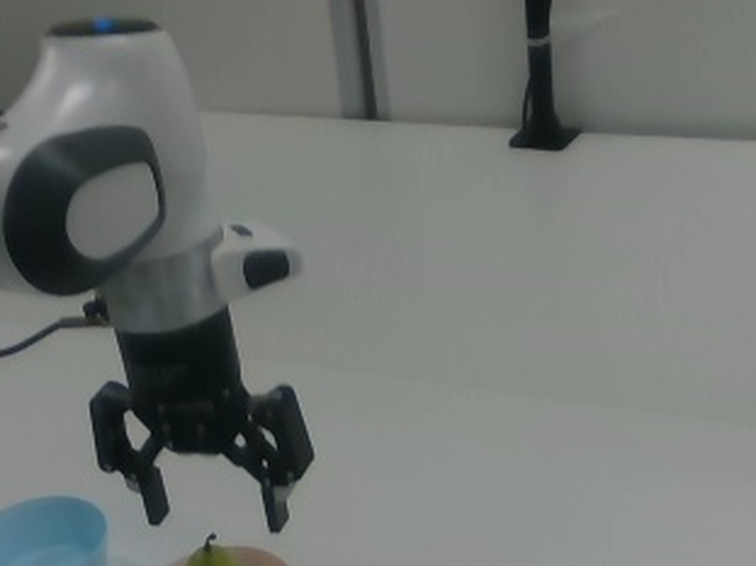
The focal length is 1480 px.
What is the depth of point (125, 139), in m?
0.825
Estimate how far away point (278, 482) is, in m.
0.984
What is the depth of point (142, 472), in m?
1.013
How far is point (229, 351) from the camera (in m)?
0.948
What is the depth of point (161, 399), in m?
0.940
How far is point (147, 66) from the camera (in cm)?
83.9
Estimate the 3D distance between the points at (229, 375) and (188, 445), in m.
0.066
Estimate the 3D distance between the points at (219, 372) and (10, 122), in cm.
21.4
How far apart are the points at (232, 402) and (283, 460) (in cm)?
5.1
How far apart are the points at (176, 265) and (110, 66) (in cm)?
12.6
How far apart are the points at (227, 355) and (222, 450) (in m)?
0.066
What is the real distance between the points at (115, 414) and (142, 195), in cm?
21.1
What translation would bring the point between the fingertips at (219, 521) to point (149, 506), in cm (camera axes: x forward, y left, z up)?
0.0, 4.9, 1.0
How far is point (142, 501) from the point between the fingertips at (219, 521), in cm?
5.7
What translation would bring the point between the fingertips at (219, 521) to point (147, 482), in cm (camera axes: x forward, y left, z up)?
-0.9, 5.0, 2.7
